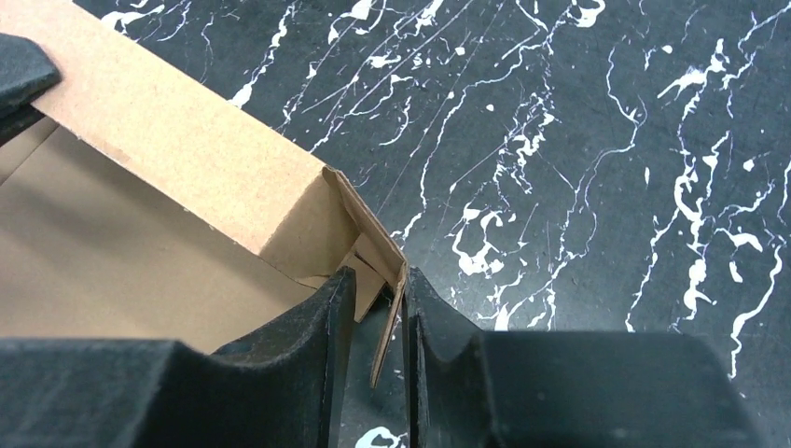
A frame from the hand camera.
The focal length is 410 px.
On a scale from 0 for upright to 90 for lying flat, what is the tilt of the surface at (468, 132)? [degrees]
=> About 90°.
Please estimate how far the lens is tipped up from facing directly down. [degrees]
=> About 19°.
